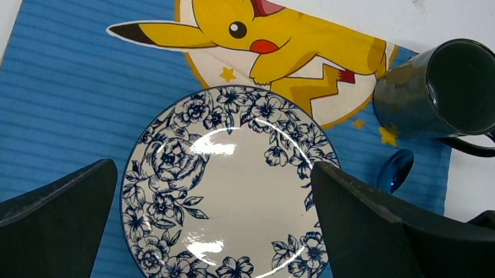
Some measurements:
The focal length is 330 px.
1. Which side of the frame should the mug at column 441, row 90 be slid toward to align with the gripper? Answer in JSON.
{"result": "left"}
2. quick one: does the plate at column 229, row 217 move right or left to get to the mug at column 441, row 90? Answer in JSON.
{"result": "right"}
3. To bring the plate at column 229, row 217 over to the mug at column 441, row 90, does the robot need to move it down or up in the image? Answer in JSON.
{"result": "up"}
